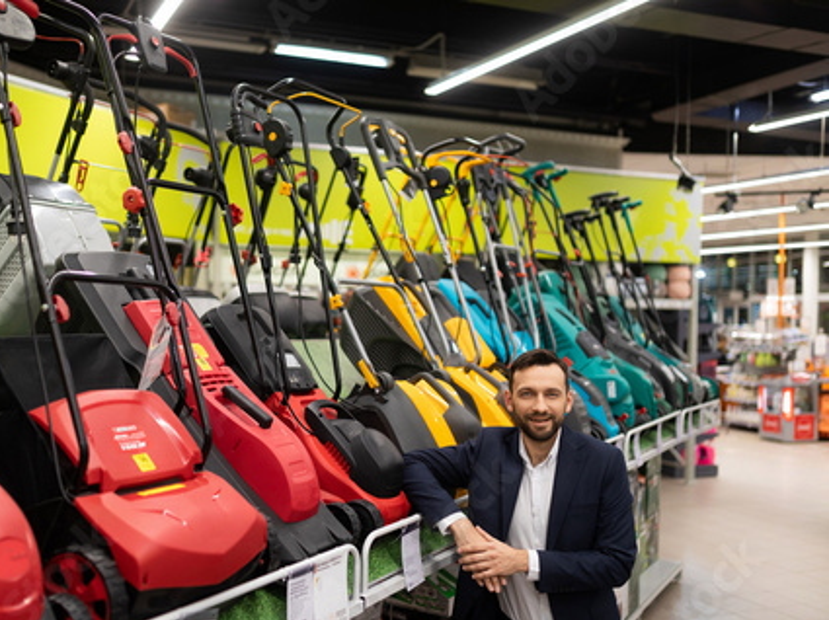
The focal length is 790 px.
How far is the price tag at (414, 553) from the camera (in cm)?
195.1
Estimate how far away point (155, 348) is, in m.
1.544
